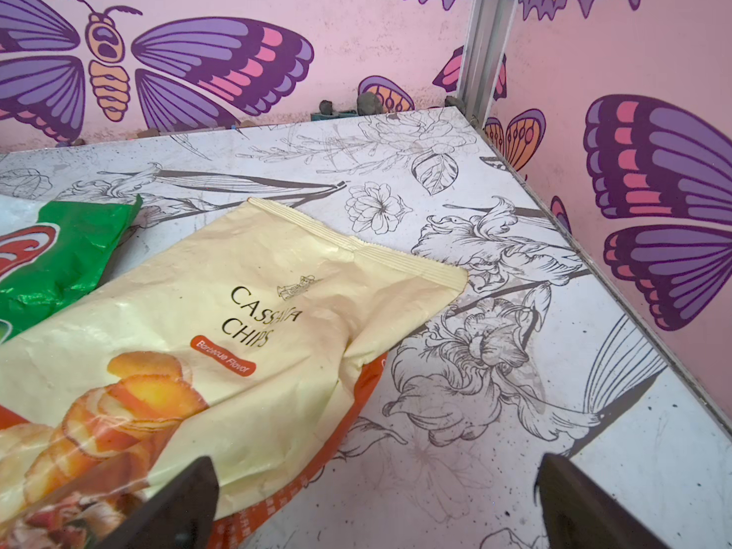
**Would moving right or moving left take the gripper away from the orange-cream bag at (211,356)?
1. left
2. right**
2. right

**To get to the red logo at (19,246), must the orange-cream bag at (211,356) move right or left in the picture?
1. left
2. right**
1. left

**From the orange-cream bag at (211,356), is the red logo down or up in the frame?
1. down
2. up**
2. up

